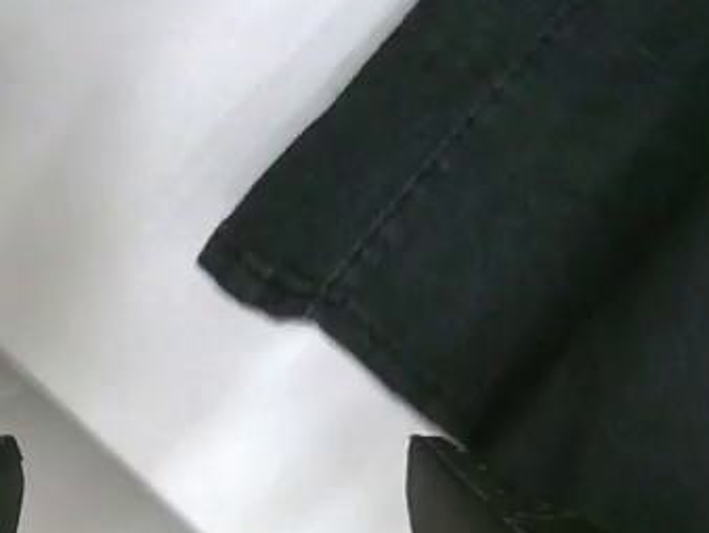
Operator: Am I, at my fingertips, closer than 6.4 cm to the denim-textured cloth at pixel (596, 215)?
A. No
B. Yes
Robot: A. No
